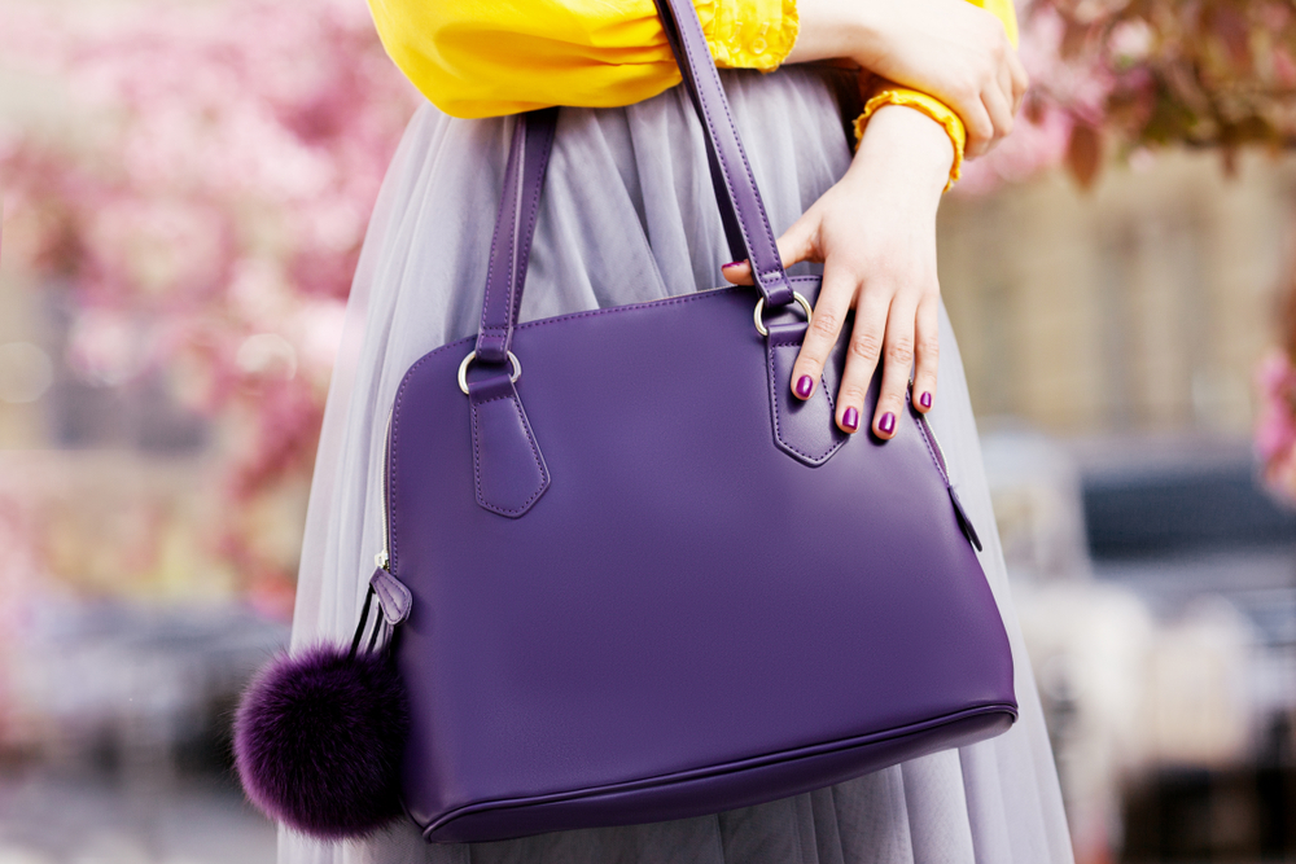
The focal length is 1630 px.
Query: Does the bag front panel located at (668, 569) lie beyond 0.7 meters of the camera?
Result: Yes
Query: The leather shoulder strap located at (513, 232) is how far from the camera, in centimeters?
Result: Around 97.8 centimeters
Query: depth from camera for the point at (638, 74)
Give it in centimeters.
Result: Around 98.7 centimeters
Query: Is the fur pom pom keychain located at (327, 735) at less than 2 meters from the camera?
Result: Yes
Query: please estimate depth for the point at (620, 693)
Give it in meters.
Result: Around 0.895 meters
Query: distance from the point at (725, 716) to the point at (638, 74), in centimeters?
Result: Around 38.6 centimeters
